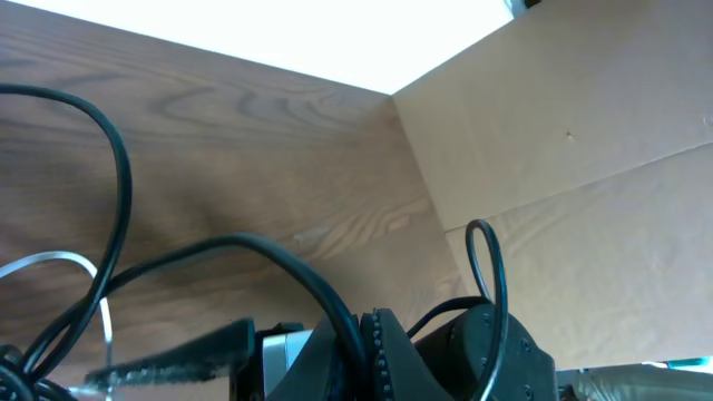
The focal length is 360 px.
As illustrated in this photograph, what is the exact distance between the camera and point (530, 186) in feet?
2.783

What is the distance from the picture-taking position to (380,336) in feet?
0.249

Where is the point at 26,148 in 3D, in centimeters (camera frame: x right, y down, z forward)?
(-29.9, -4.7, 32.1)

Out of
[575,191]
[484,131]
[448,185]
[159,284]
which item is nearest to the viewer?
[159,284]

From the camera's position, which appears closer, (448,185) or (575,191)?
(575,191)

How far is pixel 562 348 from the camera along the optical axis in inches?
33.40

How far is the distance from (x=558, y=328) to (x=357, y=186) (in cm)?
59.2

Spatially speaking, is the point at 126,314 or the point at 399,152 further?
the point at 399,152

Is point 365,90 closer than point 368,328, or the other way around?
point 368,328

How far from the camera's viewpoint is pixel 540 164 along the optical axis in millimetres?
832

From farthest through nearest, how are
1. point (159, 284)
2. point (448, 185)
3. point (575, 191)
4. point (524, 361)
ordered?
point (448, 185)
point (575, 191)
point (159, 284)
point (524, 361)

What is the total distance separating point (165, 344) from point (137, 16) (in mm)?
375

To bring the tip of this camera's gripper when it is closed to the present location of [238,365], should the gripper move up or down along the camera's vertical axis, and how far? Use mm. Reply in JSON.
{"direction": "down", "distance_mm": 50}

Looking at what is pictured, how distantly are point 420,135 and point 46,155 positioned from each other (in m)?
0.804

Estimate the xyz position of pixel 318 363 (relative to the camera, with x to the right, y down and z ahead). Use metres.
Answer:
(-0.007, 0.029, 0.065)

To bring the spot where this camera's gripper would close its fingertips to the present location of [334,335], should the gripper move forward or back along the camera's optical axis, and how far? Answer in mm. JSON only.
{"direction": "back", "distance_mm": 18}

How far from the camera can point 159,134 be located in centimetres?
42.7

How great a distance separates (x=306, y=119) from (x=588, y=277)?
27.79 inches

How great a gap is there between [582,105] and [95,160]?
2.852 feet

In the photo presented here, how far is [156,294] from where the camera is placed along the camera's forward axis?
0.364 m

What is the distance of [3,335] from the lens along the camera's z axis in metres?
0.271

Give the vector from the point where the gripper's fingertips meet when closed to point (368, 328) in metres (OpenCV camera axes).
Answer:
(0.003, -0.004, -0.012)

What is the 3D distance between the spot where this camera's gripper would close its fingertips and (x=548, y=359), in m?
0.152

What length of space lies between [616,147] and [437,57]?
17.36 inches

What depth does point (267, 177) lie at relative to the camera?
542mm

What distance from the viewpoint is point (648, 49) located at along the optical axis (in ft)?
2.309

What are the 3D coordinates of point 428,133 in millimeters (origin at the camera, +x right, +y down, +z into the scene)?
(184, -181, 968)
